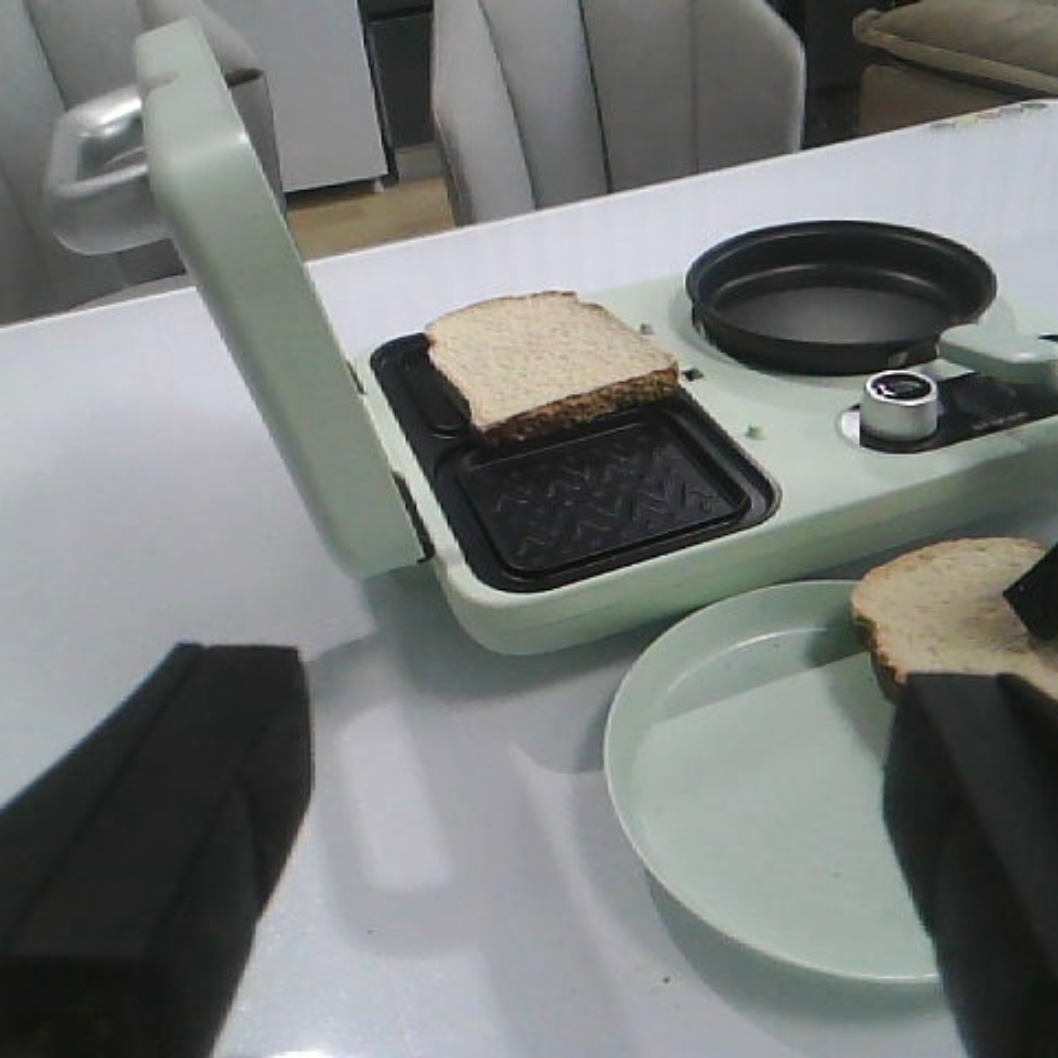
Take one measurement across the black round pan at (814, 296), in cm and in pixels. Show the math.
Real size ≈ 15.8 cm
Edges: (691, 297), (992, 297)
Size in pixels = 992 − 691 = 301 px
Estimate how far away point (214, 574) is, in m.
0.538
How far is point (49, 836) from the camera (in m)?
0.075
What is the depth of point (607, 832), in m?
0.391
